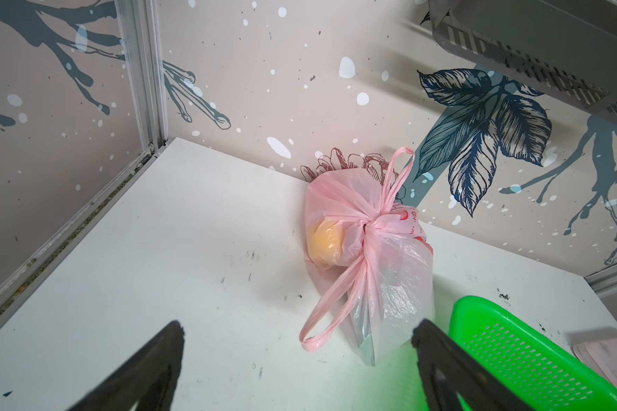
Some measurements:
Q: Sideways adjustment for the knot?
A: 0.122 meters to the right to line up with the knot.
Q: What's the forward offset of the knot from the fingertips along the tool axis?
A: Approx. 0.248 meters.
